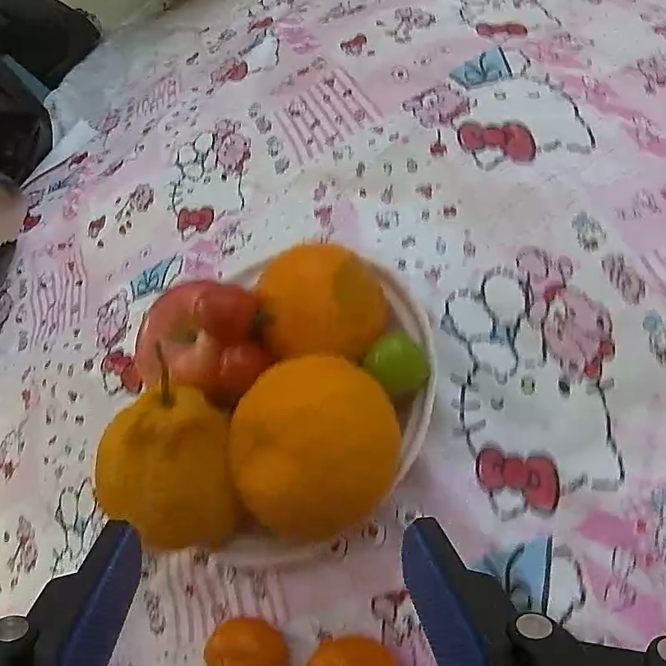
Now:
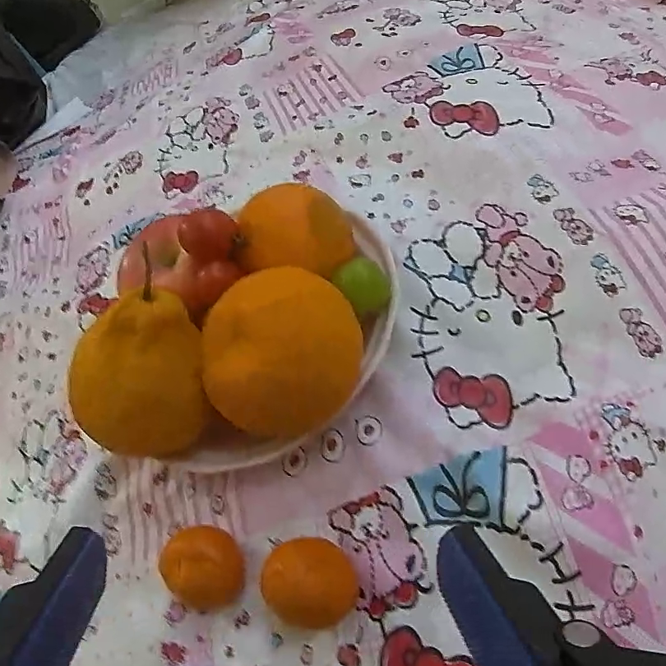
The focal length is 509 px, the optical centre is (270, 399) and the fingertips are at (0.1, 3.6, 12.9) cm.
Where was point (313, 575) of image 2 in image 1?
out of view
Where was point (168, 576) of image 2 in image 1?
out of view
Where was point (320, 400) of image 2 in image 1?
[356, 500]
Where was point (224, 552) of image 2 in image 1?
[265, 645]
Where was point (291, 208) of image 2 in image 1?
[314, 277]
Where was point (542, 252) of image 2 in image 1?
[590, 309]
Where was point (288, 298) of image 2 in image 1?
[314, 405]
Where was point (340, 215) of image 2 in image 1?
[368, 272]
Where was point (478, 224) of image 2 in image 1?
[520, 274]
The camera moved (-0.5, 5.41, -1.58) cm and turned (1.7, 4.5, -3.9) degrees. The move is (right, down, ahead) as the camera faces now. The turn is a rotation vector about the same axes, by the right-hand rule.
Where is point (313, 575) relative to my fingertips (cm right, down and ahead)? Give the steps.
Match in image 1: out of view, so can't triangulate
Depth by eye ≈ 21.0 cm
Right of the camera ≈ 1.8 cm
Down from the camera ≈ 7.6 cm
From the fingertips = (right, down, depth) - fingertips = (1.8, 7.6, 21.0) - (0.1, 3.6, 12.9) = (1.7, 4.0, 8.1) cm
Is that point where the fingertips would close? no
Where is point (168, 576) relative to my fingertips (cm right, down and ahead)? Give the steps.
Match in image 1: out of view, so can't triangulate
Depth by eye ≈ 24.4 cm
Right of the camera ≈ -5.2 cm
Down from the camera ≈ 9.0 cm
From the fingertips = (right, down, depth) - fingertips = (-5.2, 9.0, 24.4) - (0.1, 3.6, 12.9) = (-5.3, 5.4, 11.5) cm
Is that point where the fingertips would close? no
